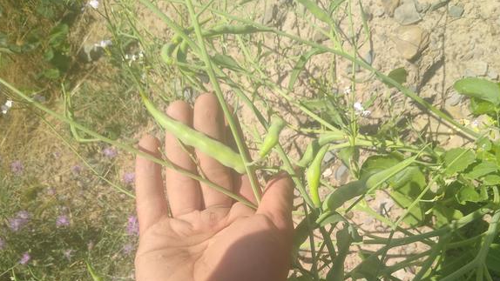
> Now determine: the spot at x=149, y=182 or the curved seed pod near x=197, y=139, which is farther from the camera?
That's the spot at x=149, y=182.
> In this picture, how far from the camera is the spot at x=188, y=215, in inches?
About 18.2 in.
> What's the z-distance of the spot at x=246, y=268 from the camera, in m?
Close to 0.376 m.
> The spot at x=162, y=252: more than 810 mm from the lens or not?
no
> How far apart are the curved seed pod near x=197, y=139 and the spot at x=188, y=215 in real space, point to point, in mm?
~121 mm
